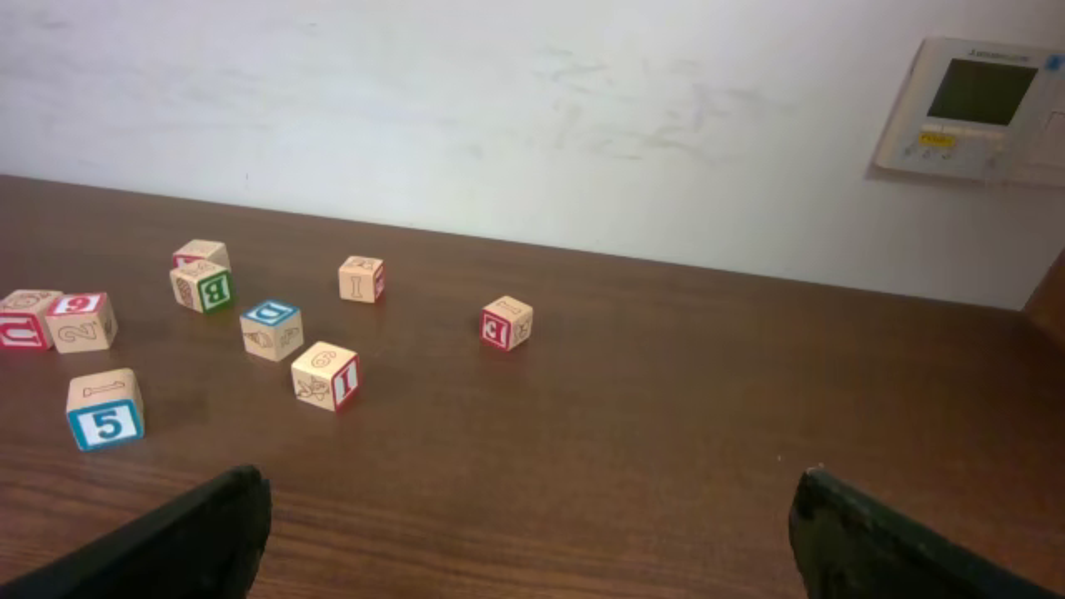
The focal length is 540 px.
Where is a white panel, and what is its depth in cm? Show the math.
Position in the image: (974, 110)
Edges: (963, 178), (981, 41)
Apparent size = sqrt((981 - 963)^2 + (178 - 41)^2) = 138 px
Physical size: about 13.0 cm
Depth = focal length * physical size / apparent size = 540 * 13.0 / 138 = 50.9 cm
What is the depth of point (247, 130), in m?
0.60
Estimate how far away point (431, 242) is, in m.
0.60
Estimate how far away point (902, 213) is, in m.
0.59
